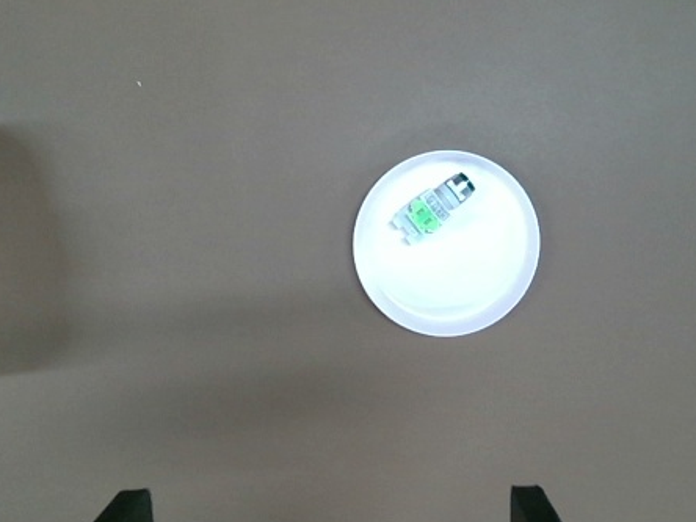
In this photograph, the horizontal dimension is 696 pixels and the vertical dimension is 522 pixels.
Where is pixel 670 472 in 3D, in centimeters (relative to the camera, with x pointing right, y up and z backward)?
(34.4, -22.6, -62.3)

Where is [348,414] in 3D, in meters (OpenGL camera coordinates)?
(0.001, -0.163, -0.638)

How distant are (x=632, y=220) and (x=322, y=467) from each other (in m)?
0.413

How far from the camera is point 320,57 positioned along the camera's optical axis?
0.605 meters

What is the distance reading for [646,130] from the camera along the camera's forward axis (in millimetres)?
593

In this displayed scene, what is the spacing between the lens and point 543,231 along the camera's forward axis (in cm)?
60.8

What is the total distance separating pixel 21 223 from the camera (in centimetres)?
63.9

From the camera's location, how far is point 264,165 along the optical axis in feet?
2.029

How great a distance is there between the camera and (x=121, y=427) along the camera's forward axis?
65.4 cm

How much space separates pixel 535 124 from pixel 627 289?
0.632ft

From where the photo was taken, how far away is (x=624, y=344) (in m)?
0.614

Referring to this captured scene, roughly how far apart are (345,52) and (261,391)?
0.356 m

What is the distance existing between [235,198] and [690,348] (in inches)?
19.43

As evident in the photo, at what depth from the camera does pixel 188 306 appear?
0.637 m

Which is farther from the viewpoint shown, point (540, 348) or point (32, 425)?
point (32, 425)

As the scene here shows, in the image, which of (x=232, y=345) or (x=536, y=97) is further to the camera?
(x=232, y=345)

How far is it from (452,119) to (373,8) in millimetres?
132

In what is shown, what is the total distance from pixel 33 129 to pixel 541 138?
51.3 centimetres

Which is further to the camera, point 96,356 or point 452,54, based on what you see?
point 96,356

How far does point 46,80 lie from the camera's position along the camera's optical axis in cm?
62.3

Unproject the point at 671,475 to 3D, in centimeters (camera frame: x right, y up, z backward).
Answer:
(34.6, -22.9, -62.4)
